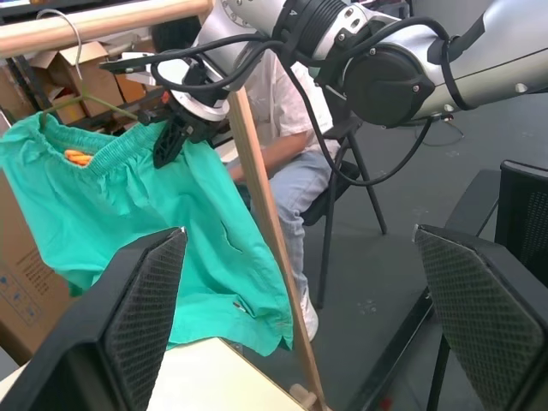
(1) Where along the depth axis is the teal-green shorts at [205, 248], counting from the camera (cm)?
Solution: 42.6
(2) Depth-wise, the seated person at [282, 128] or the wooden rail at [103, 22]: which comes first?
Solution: wooden rail
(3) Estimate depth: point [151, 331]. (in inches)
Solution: 3.0
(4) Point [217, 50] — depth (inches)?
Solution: 12.0
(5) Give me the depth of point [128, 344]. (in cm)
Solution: 6.4
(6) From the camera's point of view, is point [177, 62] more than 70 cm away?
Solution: no
